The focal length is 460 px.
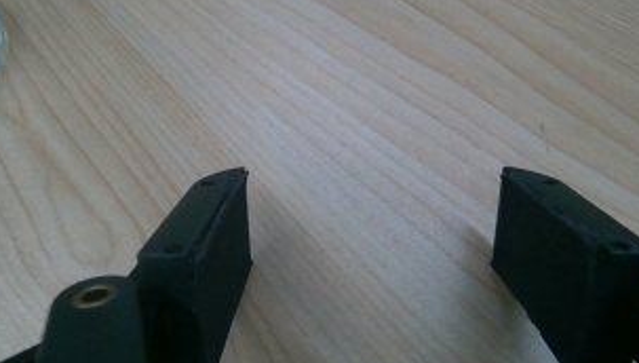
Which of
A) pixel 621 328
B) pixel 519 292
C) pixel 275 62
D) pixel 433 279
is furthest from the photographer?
pixel 275 62

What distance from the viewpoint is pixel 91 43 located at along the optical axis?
0.514 feet

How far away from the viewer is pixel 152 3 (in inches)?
6.51

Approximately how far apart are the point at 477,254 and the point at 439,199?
18 mm

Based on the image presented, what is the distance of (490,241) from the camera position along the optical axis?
118 millimetres

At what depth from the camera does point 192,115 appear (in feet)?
0.461

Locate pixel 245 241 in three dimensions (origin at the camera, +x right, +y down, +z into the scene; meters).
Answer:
(-0.015, 0.012, 0.095)

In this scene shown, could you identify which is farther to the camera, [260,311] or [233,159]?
[233,159]

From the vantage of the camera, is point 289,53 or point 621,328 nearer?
point 621,328

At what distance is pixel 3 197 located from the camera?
0.423ft

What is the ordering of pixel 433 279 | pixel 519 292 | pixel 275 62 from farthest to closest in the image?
1. pixel 275 62
2. pixel 433 279
3. pixel 519 292

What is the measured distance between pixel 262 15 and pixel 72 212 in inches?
3.47

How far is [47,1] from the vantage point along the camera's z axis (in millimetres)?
167

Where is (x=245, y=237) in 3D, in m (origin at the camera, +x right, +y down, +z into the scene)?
(-0.015, 0.011, 0.095)

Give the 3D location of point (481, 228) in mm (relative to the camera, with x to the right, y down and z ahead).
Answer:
(43, 12, 120)

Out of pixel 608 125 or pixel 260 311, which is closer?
pixel 260 311

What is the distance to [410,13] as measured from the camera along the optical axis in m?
0.159

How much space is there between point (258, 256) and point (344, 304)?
0.025 metres

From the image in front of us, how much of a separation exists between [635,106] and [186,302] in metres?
0.142

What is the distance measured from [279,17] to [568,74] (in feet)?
0.322

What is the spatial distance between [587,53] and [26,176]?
0.177m

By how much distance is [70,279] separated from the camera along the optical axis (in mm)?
117

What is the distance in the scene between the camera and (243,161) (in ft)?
0.433
